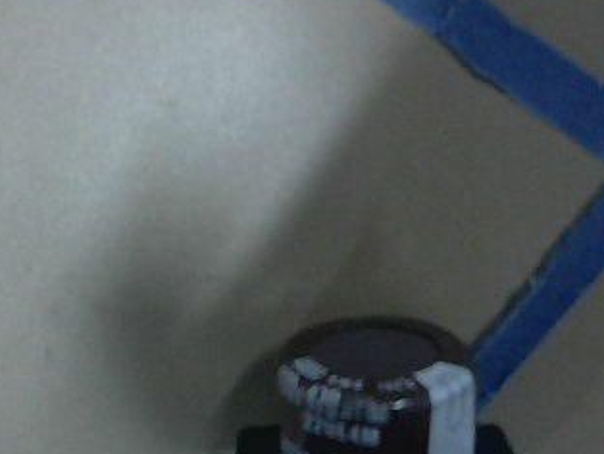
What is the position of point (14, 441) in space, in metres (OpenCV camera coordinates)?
(-0.056, 0.042, 0.178)

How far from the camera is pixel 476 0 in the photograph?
0.488 feet

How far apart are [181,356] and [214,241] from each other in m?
0.024

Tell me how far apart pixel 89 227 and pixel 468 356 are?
0.072m

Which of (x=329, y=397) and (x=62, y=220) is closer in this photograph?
(x=329, y=397)

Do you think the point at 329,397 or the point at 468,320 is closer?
the point at 329,397

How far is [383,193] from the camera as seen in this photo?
6.32 inches

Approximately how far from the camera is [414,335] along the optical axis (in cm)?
15.5

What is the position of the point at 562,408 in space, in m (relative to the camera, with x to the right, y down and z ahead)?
(0.049, 0.034, 0.171)

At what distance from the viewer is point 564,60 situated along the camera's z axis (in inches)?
5.95

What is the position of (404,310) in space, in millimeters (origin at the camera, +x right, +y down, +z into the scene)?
(19, 16, 168)

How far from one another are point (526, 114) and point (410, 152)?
21mm

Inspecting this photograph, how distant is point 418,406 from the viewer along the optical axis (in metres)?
0.136

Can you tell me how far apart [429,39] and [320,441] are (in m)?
0.069

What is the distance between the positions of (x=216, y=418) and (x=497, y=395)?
0.054m

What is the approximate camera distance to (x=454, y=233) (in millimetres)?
162

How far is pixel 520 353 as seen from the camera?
0.169 meters

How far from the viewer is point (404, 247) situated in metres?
0.164

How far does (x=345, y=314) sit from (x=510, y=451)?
3.8 cm

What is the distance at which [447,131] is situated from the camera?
6.15 inches
